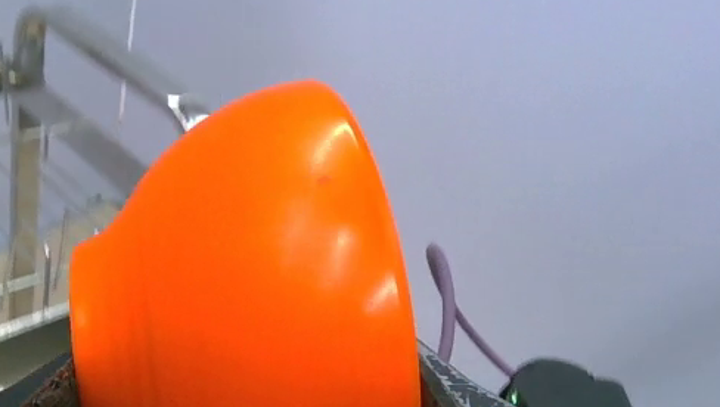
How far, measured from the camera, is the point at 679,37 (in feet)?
1.966

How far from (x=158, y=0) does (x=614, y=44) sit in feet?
1.842

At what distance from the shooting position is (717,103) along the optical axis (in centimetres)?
60.2

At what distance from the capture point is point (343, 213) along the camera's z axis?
0.108m

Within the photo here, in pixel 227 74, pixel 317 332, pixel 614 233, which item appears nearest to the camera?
pixel 317 332

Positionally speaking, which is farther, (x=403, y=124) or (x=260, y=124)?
(x=403, y=124)

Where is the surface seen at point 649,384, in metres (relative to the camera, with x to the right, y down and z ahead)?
(0.308, 0.195, 0.704)

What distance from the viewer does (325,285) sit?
103mm

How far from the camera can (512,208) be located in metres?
0.711

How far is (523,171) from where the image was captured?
2.282 ft

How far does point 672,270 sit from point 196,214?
64.8 centimetres

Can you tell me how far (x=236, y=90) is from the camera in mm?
825

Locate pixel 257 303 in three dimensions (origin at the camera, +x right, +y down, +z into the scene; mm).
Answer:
(-17, 16, 103)

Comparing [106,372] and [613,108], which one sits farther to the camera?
[613,108]

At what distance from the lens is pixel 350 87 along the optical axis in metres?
0.753

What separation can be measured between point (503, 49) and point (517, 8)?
4.1 centimetres

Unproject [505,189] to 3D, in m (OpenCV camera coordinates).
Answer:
(0.154, -0.014, 0.710)

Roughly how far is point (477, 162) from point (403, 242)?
0.447 ft

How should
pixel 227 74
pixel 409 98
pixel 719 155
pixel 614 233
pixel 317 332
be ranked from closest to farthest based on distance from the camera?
pixel 317 332, pixel 719 155, pixel 614 233, pixel 409 98, pixel 227 74

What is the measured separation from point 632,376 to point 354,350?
694 mm

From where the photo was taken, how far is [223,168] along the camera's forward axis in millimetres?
115

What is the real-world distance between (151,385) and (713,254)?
0.651 m

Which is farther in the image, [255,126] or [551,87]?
[551,87]
